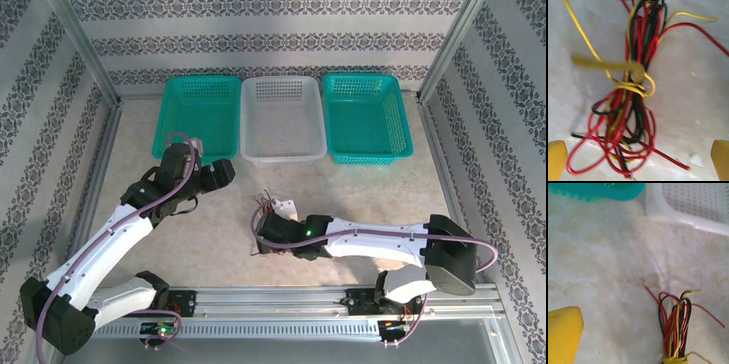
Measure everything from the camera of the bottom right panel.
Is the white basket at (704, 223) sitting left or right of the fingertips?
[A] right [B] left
[A]

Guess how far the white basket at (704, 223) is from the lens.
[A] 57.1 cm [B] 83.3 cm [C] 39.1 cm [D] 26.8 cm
[D]

